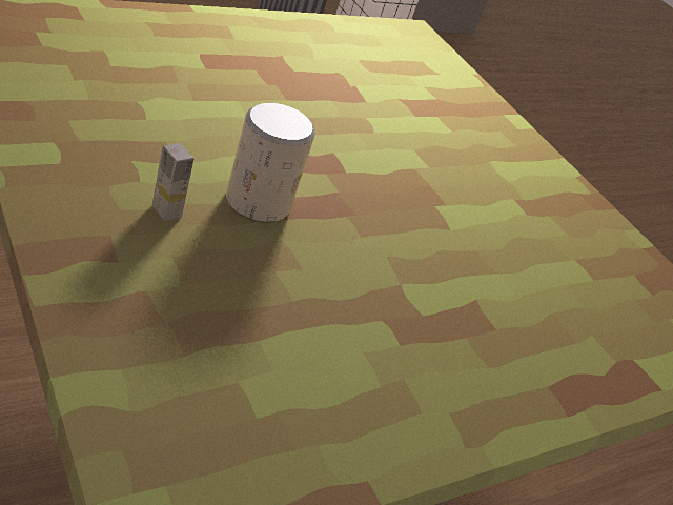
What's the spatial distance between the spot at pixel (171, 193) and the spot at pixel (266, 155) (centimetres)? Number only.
10
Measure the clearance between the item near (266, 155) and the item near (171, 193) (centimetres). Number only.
6
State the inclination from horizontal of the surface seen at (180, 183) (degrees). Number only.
90
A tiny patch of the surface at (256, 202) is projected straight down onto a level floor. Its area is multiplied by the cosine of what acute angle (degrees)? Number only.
90
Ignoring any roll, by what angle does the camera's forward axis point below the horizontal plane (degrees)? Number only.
38
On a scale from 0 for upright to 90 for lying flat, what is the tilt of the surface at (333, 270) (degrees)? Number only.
90
